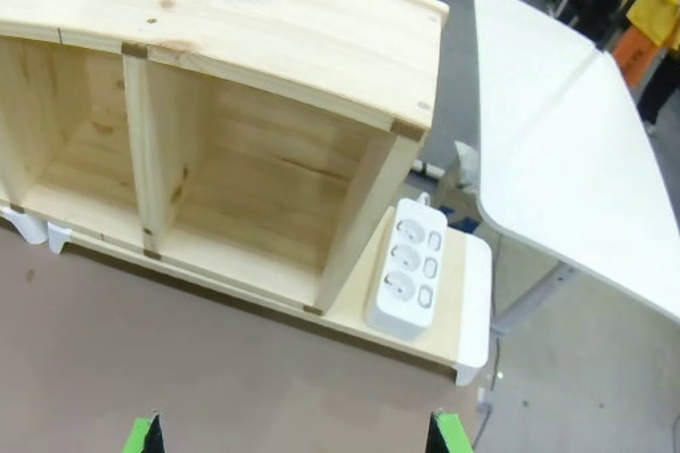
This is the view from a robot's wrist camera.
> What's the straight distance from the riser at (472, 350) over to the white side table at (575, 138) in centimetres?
77.0
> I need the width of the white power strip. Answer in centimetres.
6.8
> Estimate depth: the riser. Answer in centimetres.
54.9
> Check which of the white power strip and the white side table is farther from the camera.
white side table
